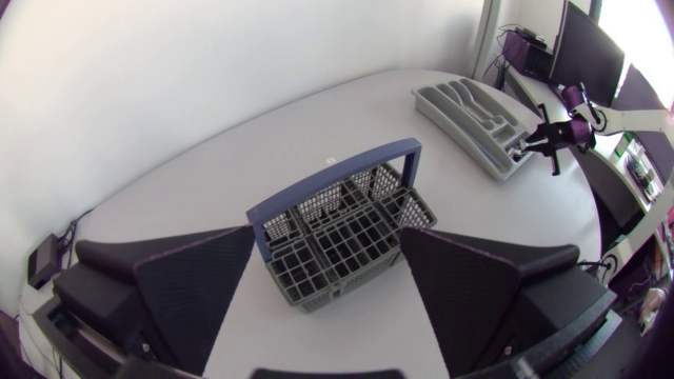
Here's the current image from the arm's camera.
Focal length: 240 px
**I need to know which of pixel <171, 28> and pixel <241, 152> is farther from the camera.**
Pixel <241, 152>.

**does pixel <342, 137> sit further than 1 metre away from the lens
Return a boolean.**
False

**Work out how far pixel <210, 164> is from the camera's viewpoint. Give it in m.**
0.545 metres.

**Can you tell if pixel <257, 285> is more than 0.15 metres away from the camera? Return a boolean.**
True

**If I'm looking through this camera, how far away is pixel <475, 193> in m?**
0.457 metres.

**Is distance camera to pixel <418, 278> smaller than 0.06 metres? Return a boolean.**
False

